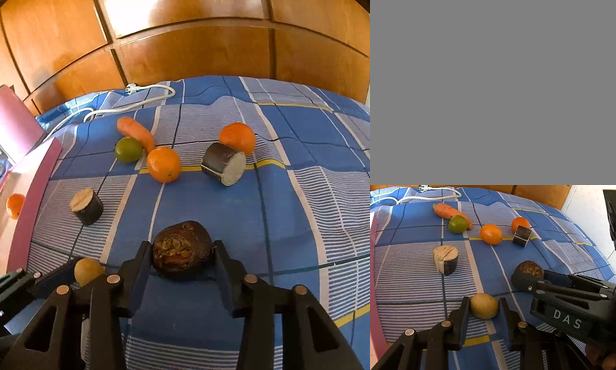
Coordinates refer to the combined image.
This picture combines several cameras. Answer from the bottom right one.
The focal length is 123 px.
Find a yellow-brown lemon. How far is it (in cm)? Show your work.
Pixel: (484, 308)
Opposite edges: (484, 293), (484, 319)
Apparent size = 319 - 293 = 26 px
Actual size ≈ 2.5 cm
Distance = focal length * actual size / apparent size = 123 * 2.5 / 26 = 11.8 cm
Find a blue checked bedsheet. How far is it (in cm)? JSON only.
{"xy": [415, 273], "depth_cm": 13.7}
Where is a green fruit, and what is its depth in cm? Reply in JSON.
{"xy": [457, 224], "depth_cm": 19.2}
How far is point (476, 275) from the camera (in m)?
0.15
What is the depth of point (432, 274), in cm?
14.1
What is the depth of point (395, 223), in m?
0.20
